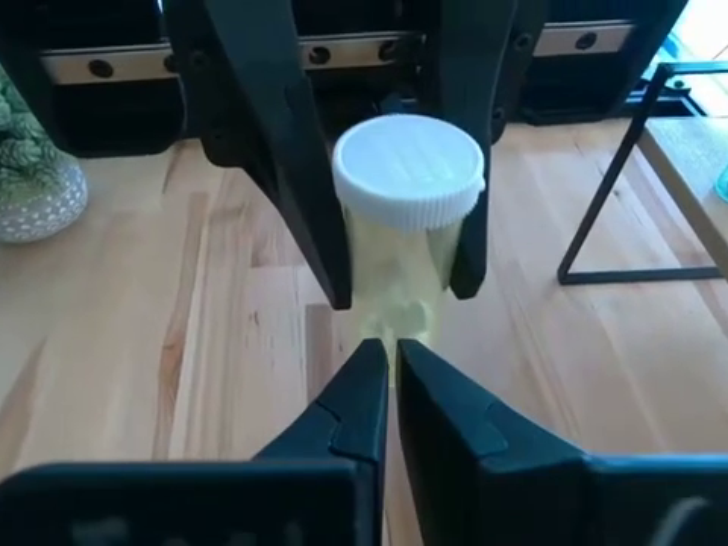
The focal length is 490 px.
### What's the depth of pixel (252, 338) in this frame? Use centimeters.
35.8 cm.

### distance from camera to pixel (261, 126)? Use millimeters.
107 mm.

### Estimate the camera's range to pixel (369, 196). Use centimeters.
8.5 cm.

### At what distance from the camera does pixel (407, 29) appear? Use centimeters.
12.7 cm.

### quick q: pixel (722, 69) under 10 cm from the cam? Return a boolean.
False

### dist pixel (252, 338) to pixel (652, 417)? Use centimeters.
27.8 cm.

